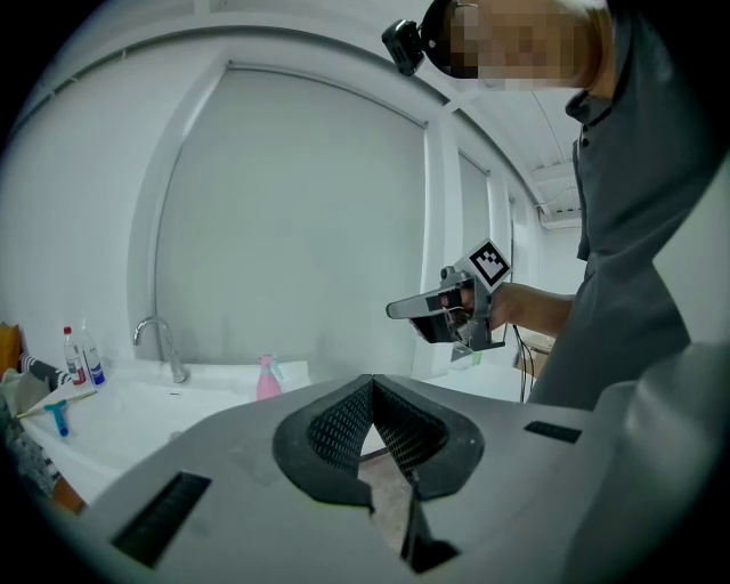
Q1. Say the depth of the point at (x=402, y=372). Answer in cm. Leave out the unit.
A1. 117.2

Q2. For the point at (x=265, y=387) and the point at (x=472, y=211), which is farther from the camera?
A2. point at (x=472, y=211)

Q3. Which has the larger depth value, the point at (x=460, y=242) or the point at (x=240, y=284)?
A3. point at (x=460, y=242)

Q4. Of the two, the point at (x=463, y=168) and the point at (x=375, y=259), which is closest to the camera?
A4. point at (x=375, y=259)

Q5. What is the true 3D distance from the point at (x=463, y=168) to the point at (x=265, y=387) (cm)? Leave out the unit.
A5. 210.9

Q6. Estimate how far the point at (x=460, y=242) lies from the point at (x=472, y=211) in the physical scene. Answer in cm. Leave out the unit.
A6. 64.4

